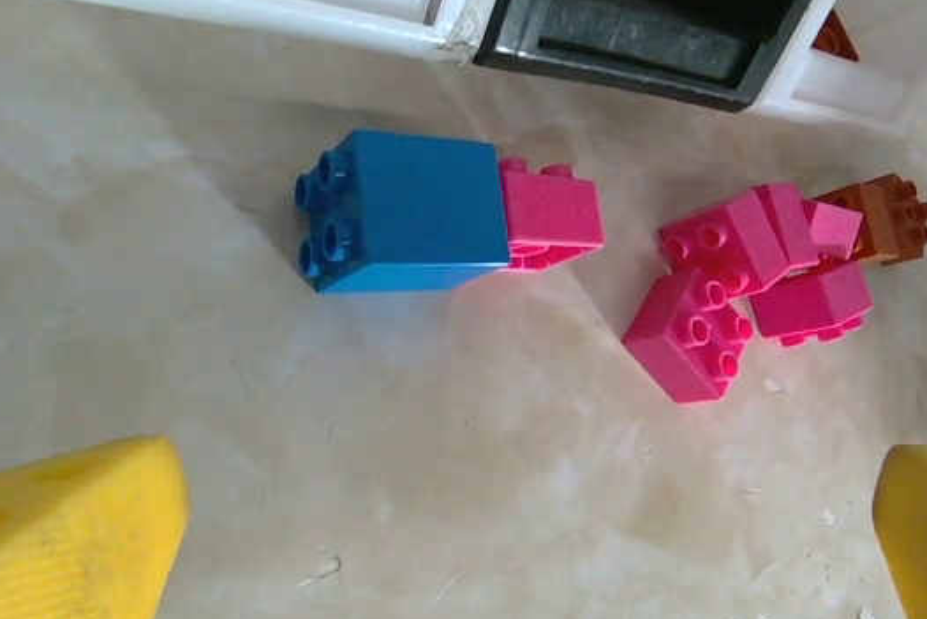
Input: In 'from the camera, the pink lego seen at <554, 214> is on the ___ of the blue lego seen at <404, 208>', which option is correct, left or right?
Output: right
Input: If you set aside whichever of the pink brick seen at <725, 240> and the blue lego seen at <404, 208> is farther from the camera, is the blue lego seen at <404, 208> what remains?
Output: yes
Input: Camera's view: is rightward or leftward the way to push the blue lego seen at <404, 208> so it ends up touching the pink brick seen at <725, 240>?
Output: rightward
Input: As the camera sees it, on which side, right or left, is the pink brick seen at <725, 240> free to be touched without a sideways swipe also catching the pink lego seen at <554, 214>?
Output: right
Input: If an ultrasonic sensor beside the lens pinged both, which echo would return first: the blue lego seen at <404, 208> or the pink brick seen at <725, 240>?
Output: the blue lego
